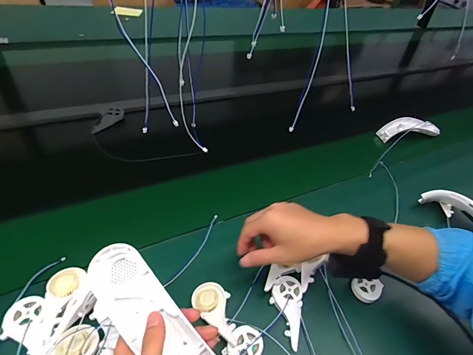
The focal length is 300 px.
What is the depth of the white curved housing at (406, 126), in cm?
84.7
